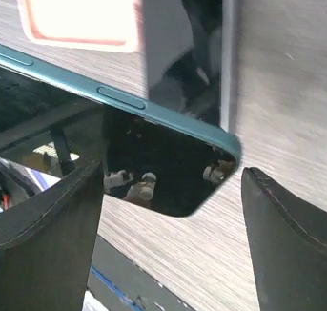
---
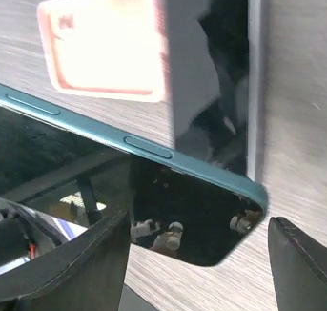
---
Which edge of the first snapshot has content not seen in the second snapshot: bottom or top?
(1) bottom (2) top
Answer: (1)
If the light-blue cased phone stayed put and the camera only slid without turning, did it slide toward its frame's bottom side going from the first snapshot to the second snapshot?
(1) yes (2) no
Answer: (2)
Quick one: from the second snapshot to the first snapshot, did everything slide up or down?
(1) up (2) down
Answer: (1)
